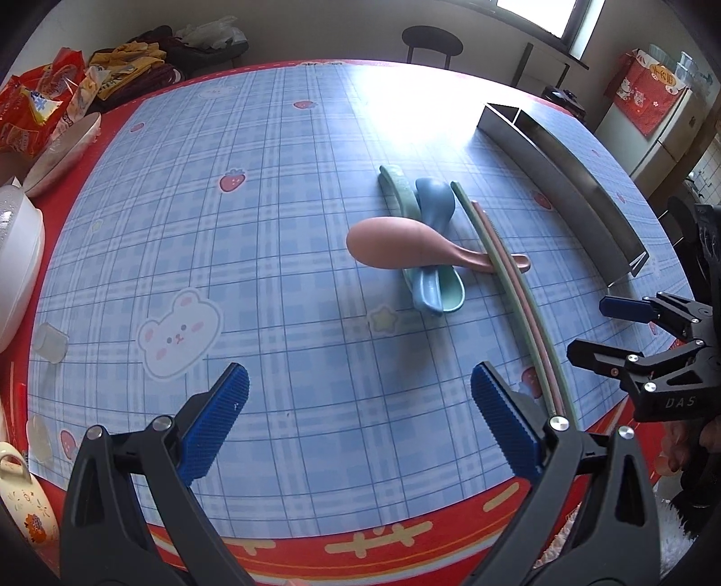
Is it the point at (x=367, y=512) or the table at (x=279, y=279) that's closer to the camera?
point at (x=367, y=512)
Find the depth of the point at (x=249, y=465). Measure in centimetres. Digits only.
12.4
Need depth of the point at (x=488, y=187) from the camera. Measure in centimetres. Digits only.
25.1
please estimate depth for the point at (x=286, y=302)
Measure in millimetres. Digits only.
172
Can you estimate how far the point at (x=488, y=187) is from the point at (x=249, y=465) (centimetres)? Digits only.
30.8
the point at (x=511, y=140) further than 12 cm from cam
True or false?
True.
